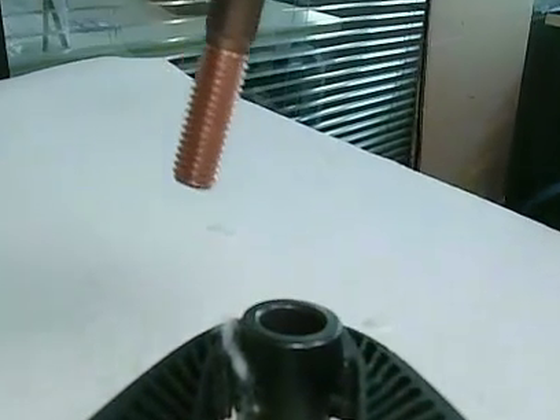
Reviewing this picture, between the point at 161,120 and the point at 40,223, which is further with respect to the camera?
the point at 161,120

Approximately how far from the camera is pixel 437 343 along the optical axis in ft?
1.048

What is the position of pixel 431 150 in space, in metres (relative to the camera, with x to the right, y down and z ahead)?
(0.351, -0.138, 1.430)

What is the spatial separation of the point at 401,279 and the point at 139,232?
0.536 ft

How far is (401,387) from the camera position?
4.17 inches

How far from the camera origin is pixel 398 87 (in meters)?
1.285

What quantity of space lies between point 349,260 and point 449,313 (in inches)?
2.78

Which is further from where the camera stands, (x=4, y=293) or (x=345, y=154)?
(x=345, y=154)

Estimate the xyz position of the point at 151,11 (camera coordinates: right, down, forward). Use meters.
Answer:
(-0.186, -0.287, 0.930)

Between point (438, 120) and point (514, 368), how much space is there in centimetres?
115.4

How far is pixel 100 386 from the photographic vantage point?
273 millimetres

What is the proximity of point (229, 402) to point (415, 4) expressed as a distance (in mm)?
1226

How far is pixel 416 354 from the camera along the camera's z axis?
12.20 inches

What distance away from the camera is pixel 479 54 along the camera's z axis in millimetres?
1431

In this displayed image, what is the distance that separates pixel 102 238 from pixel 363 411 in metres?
0.302

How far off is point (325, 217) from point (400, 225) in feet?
0.170

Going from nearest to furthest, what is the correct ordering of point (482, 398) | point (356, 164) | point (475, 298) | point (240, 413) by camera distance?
point (240, 413), point (482, 398), point (475, 298), point (356, 164)

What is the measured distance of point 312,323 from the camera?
12.9 cm

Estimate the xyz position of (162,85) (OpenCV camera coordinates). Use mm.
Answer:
(-119, -126, 645)

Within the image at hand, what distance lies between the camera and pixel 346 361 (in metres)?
0.121

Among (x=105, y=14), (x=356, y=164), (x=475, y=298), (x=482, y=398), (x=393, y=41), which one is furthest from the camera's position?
(x=393, y=41)

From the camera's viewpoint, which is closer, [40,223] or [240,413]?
[240,413]

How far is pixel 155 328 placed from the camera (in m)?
0.308
